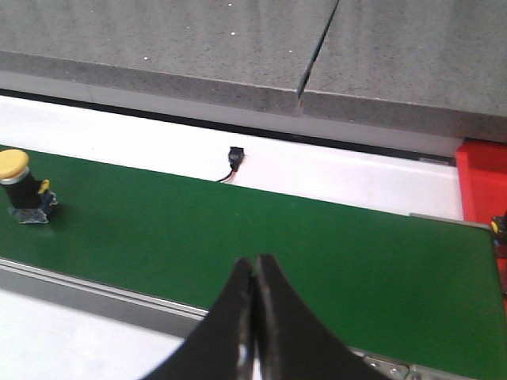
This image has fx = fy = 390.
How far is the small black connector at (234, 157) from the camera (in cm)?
59.3
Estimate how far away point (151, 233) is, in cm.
39.2
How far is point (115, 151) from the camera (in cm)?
59.5
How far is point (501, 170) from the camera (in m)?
0.518
